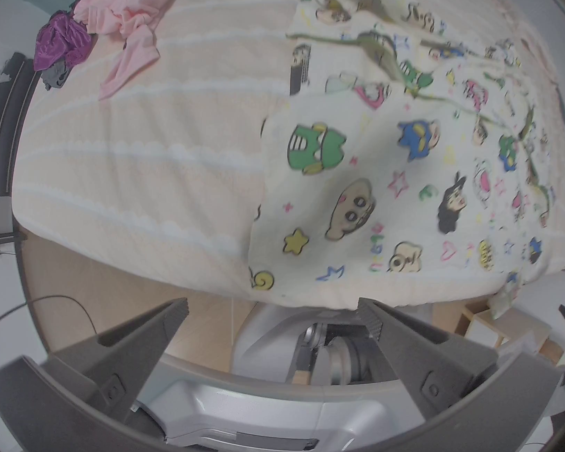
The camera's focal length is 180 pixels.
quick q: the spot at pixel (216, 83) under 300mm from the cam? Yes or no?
yes
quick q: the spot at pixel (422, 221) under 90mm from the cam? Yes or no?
no
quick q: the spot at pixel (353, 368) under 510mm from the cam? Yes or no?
yes
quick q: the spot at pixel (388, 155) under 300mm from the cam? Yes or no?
yes
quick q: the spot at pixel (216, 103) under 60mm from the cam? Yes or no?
no
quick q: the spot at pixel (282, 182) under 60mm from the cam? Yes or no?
no
